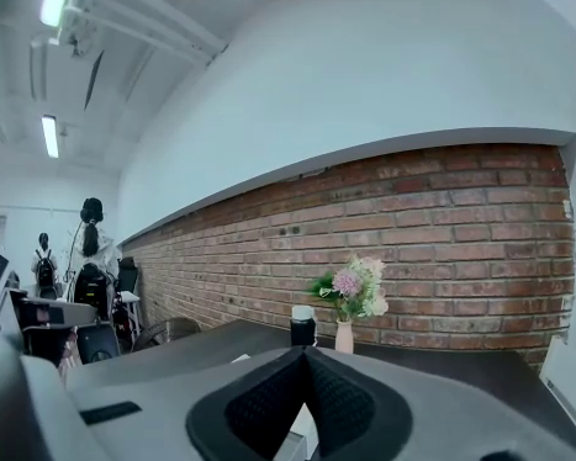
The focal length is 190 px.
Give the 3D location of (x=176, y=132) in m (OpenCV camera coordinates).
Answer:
(-0.938, -0.846, 1.410)

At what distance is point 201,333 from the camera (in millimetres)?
715

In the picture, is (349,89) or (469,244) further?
(349,89)

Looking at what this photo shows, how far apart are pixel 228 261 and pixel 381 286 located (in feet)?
2.644

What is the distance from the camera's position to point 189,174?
3.757 feet

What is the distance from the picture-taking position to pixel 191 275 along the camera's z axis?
127.5 centimetres

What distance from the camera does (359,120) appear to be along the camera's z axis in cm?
53.8

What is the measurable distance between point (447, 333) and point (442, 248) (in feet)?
0.917

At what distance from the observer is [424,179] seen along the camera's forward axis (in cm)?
52.1

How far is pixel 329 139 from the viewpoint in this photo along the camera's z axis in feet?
1.939

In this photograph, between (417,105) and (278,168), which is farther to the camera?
(278,168)

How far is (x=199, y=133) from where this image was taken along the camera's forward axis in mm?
1140

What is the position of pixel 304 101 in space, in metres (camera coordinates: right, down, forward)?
(0.054, -0.509, 0.671)

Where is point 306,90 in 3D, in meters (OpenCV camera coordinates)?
(0.064, -0.566, 0.672)

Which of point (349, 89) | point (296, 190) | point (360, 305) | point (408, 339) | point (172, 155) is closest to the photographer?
point (360, 305)

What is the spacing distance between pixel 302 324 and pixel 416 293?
0.385 m

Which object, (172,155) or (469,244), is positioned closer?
(469,244)

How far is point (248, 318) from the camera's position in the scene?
0.902 metres

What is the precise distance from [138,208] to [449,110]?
2.698 metres

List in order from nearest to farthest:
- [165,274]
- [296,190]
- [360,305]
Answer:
1. [360,305]
2. [296,190]
3. [165,274]

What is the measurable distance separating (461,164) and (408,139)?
20.8cm

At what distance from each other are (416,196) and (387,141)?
202 millimetres

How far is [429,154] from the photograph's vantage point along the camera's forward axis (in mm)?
515
